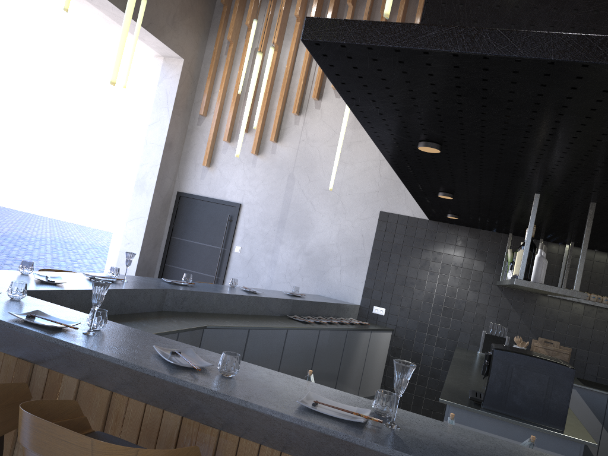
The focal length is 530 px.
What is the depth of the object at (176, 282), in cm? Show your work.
Opposite edges: (161, 279), (194, 283)
Physical size ≈ 29.4 cm
Size in pixels = √((194 − 161)² + (283 − 279)²) = 33 px
Depth = focal length × physical size ÷ size in pixels = 530 × 29.4 ÷ 33 = 472.2 cm
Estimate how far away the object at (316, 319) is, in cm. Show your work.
Opposite edges: (302, 318), (328, 320)
Physical size ≈ 26.7 cm
Size in pixels = √((328 − 302)² + (320 − 318)²) = 26 px
Depth = focal length × physical size ÷ size in pixels = 530 × 26.7 ÷ 26 = 544.3 cm
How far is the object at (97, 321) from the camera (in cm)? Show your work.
Opposite edges: (98, 308), (98, 330)
Physical size ≈ 9.7 cm
Size in pixels = 330 − 308 = 22 px
Depth = focal length × physical size ÷ size in pixels = 530 × 9.7 ÷ 22 = 233.7 cm
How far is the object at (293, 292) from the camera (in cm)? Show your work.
Opposite edges: (283, 291), (305, 294)
Physical size ≈ 25.5 cm
Size in pixels = √((305 − 283)² + (294 − 291)²) = 22 px
Depth = focal length × physical size ÷ size in pixels = 530 × 25.5 ÷ 22 = 614.3 cm
